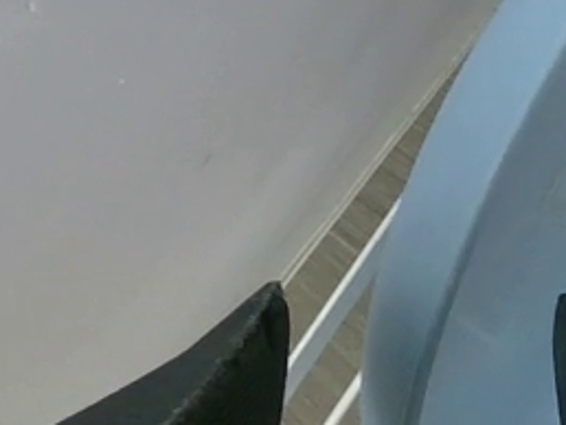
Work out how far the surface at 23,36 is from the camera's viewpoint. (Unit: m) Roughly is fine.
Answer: 0.26 m
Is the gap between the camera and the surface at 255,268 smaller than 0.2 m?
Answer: no
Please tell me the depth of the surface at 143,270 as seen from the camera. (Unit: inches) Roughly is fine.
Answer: 14 in
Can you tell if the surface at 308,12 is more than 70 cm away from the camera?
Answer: no
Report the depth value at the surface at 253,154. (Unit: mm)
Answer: 348 mm
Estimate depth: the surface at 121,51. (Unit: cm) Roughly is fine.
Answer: 28 cm
